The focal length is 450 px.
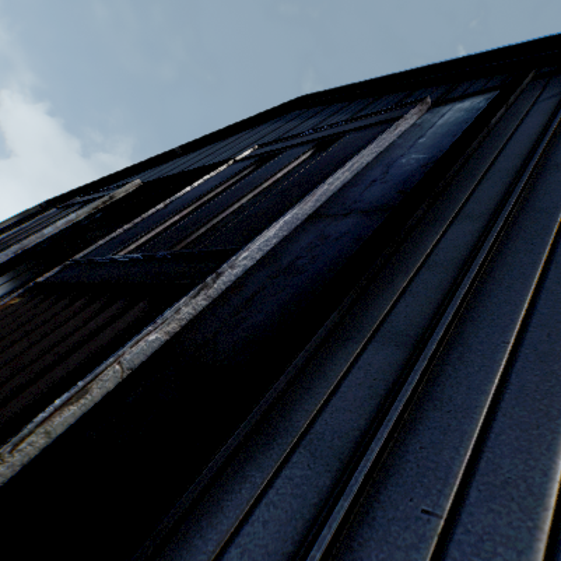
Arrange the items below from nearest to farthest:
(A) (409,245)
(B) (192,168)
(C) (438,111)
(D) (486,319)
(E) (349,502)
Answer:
(E) (349,502)
(D) (486,319)
(A) (409,245)
(C) (438,111)
(B) (192,168)

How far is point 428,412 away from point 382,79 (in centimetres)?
1190

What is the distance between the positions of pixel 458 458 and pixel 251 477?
1.07 metres

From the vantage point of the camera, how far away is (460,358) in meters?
2.48

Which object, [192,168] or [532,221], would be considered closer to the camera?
[532,221]

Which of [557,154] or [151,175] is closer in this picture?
[557,154]

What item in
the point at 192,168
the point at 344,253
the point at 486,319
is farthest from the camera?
the point at 192,168

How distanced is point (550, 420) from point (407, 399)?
2.27 feet

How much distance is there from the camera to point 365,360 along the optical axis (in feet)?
9.25

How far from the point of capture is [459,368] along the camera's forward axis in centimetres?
242

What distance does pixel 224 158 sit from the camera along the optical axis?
43.6ft

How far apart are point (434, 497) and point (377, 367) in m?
0.95

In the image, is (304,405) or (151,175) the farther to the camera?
(151,175)

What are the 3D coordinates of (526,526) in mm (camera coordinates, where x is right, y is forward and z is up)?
(923, 1605, -921)

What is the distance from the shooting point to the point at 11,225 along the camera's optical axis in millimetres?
20481

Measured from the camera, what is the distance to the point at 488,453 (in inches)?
75.5

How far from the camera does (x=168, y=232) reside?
283 inches

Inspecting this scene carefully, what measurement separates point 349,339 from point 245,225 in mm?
3107

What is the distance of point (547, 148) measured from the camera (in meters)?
4.52

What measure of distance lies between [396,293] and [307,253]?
57.7 inches

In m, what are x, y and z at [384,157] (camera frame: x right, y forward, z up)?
(1.56, 6.62, 1.83)

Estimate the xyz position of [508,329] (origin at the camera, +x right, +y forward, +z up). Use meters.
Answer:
(1.33, 2.52, -0.28)

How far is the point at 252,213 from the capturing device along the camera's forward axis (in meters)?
6.23
